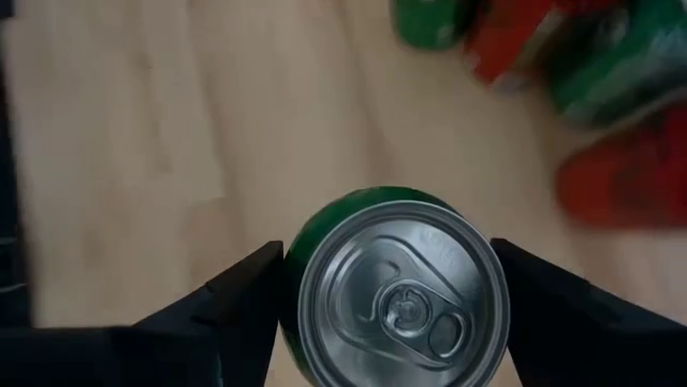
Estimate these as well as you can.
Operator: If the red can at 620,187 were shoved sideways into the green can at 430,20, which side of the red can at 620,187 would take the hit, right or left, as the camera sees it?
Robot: left
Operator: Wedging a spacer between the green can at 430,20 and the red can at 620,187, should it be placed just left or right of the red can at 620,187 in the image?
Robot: left
